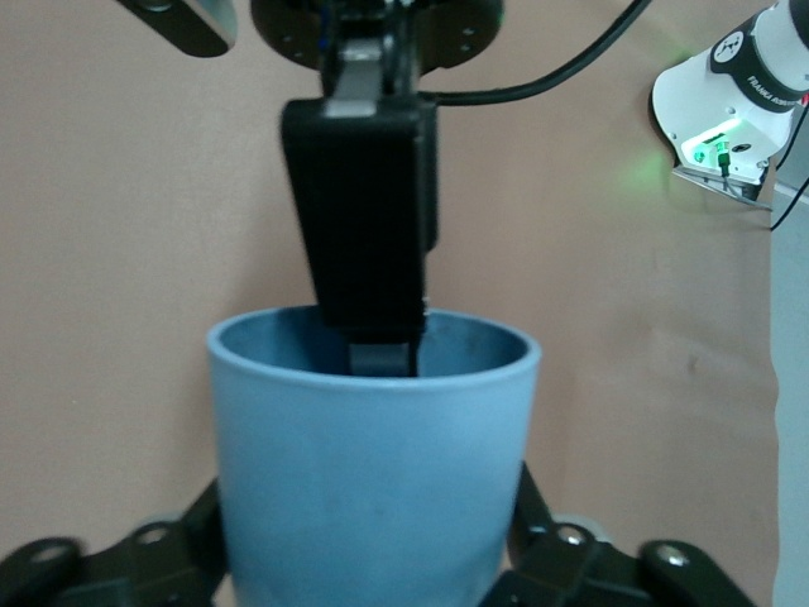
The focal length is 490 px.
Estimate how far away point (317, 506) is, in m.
0.10
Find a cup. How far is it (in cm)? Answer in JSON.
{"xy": [369, 487], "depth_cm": 9.4}
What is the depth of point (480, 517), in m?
0.11
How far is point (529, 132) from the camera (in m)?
0.62
